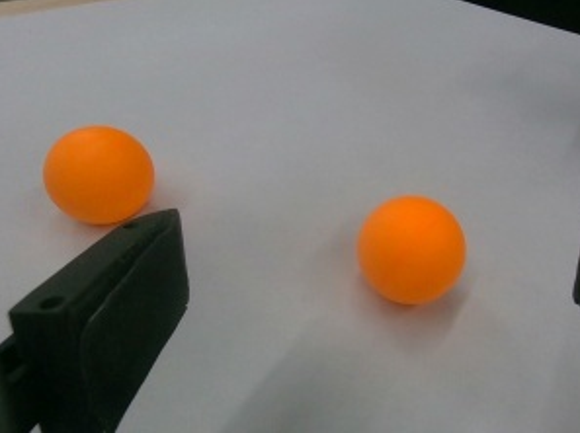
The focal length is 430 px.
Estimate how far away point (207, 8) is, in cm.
38.1
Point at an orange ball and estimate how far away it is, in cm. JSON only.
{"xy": [98, 170], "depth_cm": 16.0}
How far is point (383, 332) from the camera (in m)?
0.156
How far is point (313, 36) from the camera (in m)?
0.365
